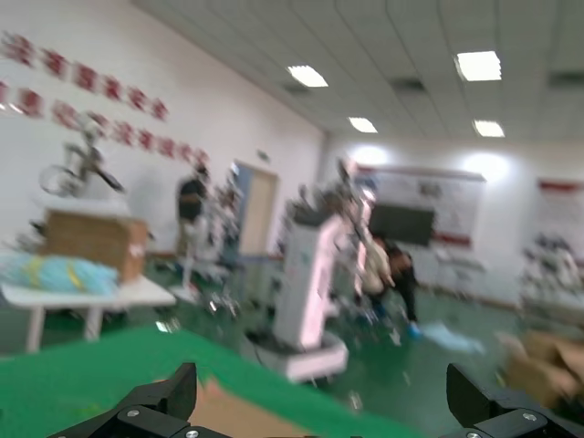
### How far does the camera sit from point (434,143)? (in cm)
around 757.2 centimetres

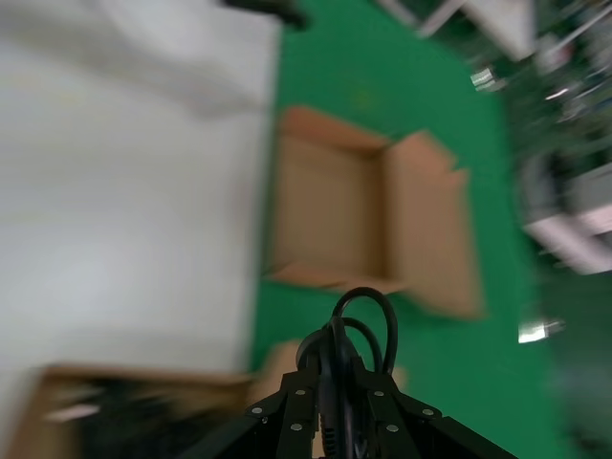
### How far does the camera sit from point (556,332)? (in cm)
around 207.7 centimetres

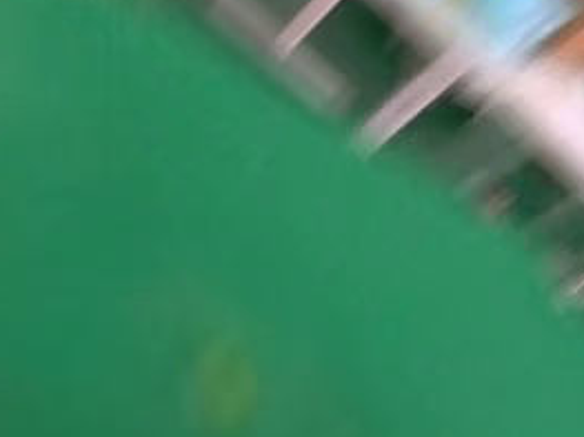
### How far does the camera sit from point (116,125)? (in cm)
around 50.5 centimetres

